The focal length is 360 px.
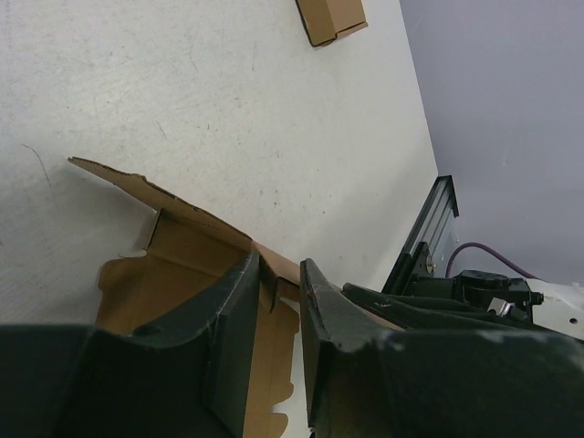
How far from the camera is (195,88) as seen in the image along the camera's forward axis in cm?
23.0

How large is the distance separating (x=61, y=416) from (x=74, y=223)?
0.164m

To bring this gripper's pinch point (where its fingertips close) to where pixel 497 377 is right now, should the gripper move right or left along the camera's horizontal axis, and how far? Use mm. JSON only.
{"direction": "right", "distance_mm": 23}

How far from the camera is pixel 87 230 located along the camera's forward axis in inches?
6.88

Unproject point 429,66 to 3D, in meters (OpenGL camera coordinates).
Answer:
(0.239, 0.269, -0.611)

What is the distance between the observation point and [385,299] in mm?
179

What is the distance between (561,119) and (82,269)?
26.83 inches

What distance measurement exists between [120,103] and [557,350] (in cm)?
20.9

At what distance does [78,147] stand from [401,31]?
1.714ft

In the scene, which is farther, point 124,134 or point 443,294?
point 443,294

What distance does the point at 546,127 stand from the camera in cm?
57.5

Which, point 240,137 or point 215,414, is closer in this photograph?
point 215,414

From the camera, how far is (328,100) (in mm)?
360

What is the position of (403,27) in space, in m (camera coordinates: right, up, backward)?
(0.175, 0.301, -0.548)

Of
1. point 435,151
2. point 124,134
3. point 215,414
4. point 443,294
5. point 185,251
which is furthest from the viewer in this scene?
point 435,151

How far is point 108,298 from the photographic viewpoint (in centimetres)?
17.9

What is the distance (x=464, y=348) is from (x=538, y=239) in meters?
0.789

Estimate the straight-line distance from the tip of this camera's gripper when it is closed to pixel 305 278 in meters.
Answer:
0.034

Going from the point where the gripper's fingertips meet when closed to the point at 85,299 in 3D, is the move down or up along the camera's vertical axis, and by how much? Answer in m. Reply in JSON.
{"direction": "down", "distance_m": 0.020}

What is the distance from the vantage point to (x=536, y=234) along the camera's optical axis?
26.51 inches

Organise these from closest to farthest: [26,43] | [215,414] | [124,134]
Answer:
1. [215,414]
2. [26,43]
3. [124,134]

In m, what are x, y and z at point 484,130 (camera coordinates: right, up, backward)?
(0.342, 0.161, -0.624)

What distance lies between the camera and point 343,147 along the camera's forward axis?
1.249ft

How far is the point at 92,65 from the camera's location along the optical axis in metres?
0.179

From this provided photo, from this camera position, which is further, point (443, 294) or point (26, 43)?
point (443, 294)

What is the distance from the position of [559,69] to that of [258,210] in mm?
543

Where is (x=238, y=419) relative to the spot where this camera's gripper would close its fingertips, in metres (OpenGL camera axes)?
(-0.009, -0.038, 0.050)
